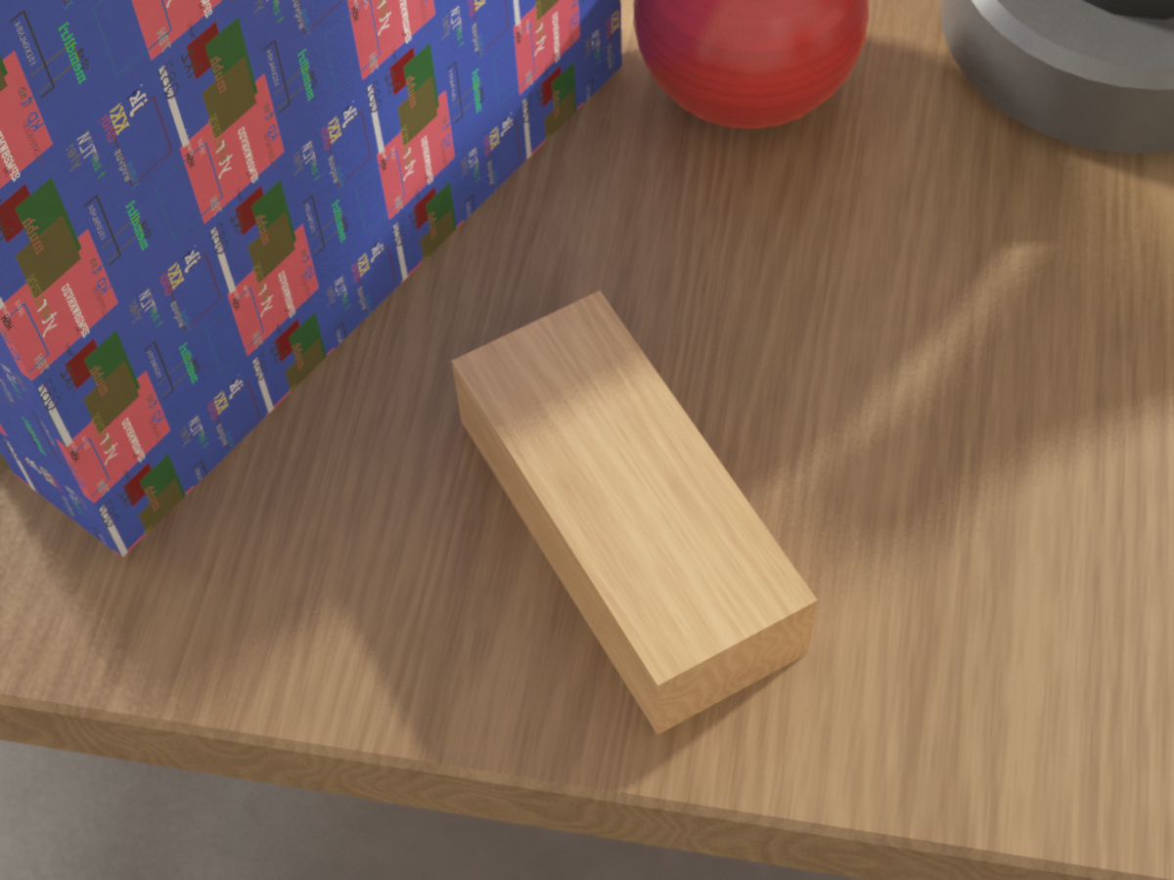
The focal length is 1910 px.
(1) If you measured from the camera, would the spot at pixel (459, 210) or the block seen at (633, 511) be closer?
Solution: block seen at (633, 511)
(2) depth of the spot at pixel (1136, 22)
(in metres) Number only.
Solution: 0.528
(3) Report the depth value at the spot at pixel (511, 388). (in metres) Number only.
Solution: 0.478
(4) How far does the camera sit from the spot at pixel (218, 847)? (in metres) Number only.
Solution: 1.255
(5) Report the depth value at the spot at pixel (609, 355). (in metres) Number only.
Solution: 0.483
(6) Has the spot at pixel (1108, 263) got more than 0.4 metres of space between it and the camera?
Solution: yes
(7) What's the distance from my viewpoint to the spot at pixel (551, 581)? (in metres) Number only.
Solution: 0.483
